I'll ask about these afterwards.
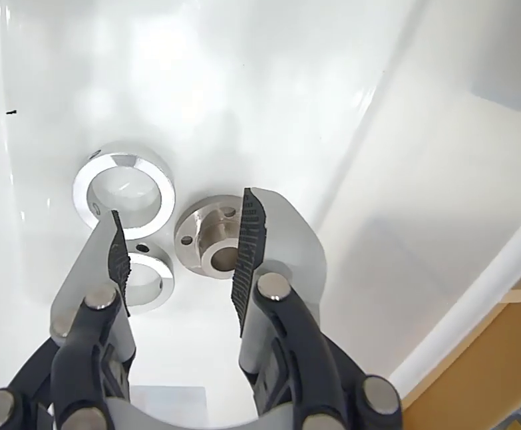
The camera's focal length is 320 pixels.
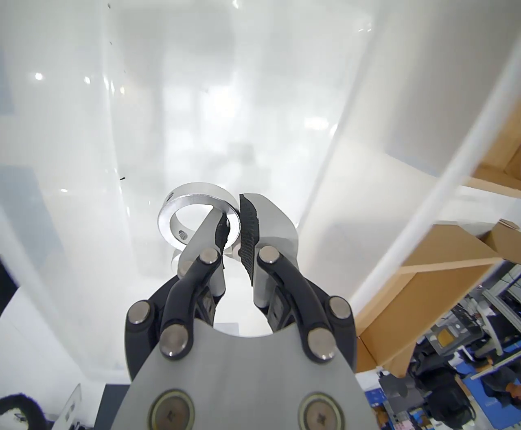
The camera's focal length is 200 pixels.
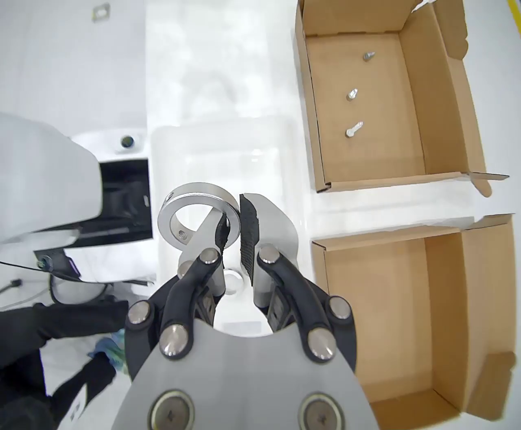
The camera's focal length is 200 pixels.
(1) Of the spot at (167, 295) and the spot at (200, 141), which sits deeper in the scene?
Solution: the spot at (200, 141)
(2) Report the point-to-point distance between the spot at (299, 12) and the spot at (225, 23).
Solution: about 6 in
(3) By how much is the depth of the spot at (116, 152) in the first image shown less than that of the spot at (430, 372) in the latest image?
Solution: 7 in
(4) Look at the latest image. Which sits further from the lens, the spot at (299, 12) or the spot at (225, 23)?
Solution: the spot at (225, 23)
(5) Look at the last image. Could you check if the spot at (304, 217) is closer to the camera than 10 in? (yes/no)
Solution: no
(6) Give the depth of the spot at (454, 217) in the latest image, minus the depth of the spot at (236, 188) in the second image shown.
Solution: 6 in
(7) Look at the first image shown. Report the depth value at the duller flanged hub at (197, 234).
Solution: about 7 in
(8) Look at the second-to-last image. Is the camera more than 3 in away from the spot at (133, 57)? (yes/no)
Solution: yes
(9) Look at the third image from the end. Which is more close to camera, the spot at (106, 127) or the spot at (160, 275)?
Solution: the spot at (106, 127)
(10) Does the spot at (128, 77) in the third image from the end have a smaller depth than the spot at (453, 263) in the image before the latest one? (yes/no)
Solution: yes
